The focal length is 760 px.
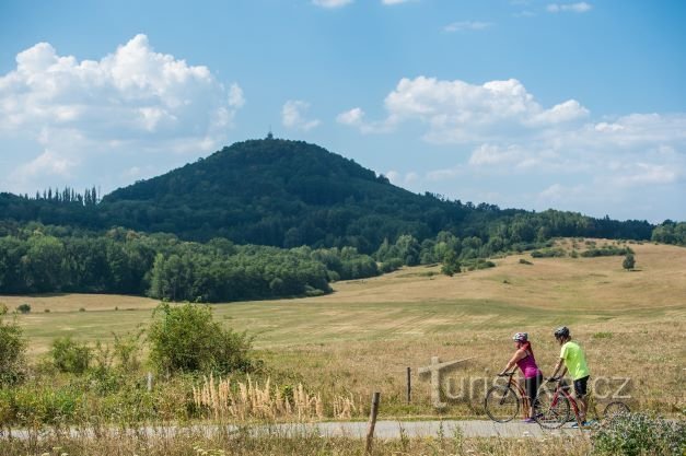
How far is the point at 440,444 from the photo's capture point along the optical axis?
11.4 meters

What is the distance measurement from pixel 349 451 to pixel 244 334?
14.9 metres

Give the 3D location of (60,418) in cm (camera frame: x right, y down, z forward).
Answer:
(-506, 341, 1356)

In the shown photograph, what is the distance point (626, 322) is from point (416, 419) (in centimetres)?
5099

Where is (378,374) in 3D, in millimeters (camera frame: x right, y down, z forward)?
(1201, 5031, 25953)

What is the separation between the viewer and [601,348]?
1447 inches

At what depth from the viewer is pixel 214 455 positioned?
33.0ft

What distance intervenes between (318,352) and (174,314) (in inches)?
640

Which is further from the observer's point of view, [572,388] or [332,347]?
[332,347]

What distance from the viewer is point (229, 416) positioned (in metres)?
15.3

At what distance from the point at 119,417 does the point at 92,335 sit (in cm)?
6346

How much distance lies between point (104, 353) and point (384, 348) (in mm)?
18645

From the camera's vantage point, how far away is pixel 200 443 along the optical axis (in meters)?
11.2

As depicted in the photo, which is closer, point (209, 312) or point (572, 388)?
point (572, 388)

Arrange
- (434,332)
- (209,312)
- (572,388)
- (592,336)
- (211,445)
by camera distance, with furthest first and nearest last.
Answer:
(434,332), (592,336), (209,312), (572,388), (211,445)

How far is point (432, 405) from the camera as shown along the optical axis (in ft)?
60.7

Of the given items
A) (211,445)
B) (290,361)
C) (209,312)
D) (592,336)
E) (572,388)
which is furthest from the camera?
(592,336)

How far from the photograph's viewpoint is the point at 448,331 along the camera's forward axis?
67.8 meters

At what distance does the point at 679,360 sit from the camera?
3006 cm

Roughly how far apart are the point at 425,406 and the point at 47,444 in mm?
9624

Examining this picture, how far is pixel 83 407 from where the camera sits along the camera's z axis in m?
14.1

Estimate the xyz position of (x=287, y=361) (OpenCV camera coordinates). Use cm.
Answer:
(-252, 603, 3416)

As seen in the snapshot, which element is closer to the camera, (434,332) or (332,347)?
(332,347)
